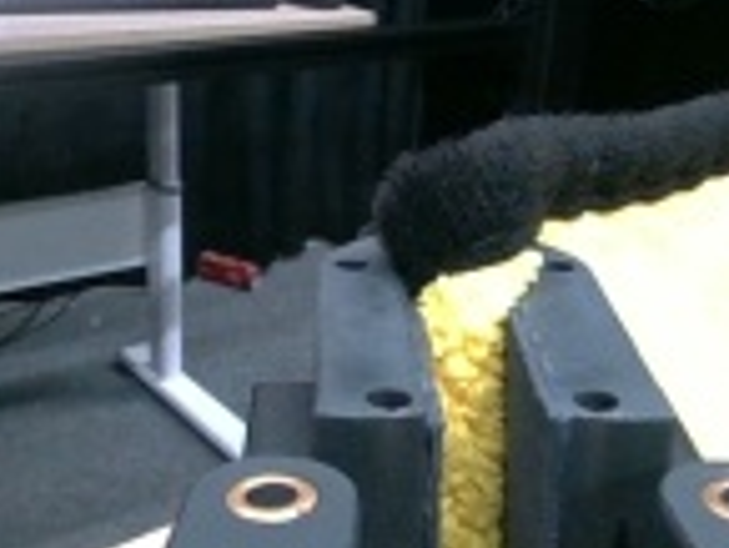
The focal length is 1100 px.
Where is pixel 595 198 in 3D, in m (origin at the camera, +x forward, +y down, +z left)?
(0.131, -0.009, -0.028)

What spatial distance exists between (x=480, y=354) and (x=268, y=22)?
133.2 cm

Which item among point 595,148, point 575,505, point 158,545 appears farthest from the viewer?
point 158,545

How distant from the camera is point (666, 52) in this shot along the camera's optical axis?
151.9cm

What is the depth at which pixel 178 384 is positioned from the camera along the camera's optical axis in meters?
1.921

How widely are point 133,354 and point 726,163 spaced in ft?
6.335

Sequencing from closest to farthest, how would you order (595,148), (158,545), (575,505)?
(575,505), (595,148), (158,545)

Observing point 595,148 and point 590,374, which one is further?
point 595,148

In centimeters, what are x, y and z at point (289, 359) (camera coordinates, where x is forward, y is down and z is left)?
(214.4, 16.7, 14.9)

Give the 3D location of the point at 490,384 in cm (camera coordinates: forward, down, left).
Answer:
(9.6, 1.0, -1.1)

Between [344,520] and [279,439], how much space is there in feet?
0.058

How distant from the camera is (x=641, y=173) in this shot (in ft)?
0.456

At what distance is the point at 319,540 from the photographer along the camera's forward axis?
0.219 ft

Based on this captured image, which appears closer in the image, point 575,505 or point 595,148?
point 575,505

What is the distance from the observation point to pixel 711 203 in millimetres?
160

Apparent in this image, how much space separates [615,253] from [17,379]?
76.47 inches

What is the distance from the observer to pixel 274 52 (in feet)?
4.205

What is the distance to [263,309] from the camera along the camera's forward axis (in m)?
2.344

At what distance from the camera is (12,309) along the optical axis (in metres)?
2.217

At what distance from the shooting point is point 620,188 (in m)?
0.135

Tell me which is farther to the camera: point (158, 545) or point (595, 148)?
point (158, 545)

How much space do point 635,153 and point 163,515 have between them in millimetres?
1578
